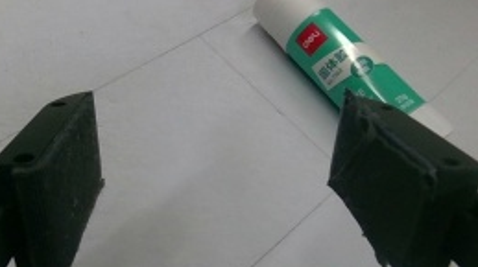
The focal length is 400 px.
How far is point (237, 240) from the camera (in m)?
0.139
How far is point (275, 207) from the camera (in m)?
0.148
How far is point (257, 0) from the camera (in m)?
0.180
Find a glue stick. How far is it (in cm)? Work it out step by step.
Pixel: (344, 54)
Endpoints: (317, 85), (360, 41)
Apparent size = sqrt((360 - 317)^2 + (85 - 41)^2) = 62 px
Actual size: about 2.4 cm
Depth = focal length * actual size / apparent size = 400 * 2.4 / 62 = 15.5 cm
